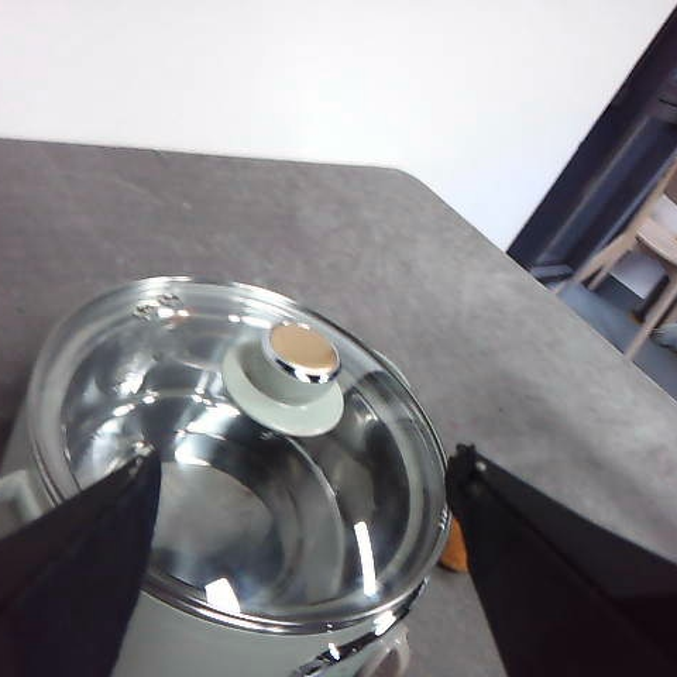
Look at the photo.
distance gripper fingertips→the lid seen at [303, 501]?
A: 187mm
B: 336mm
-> B
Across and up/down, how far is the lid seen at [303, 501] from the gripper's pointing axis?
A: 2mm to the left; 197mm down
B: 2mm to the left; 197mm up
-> A
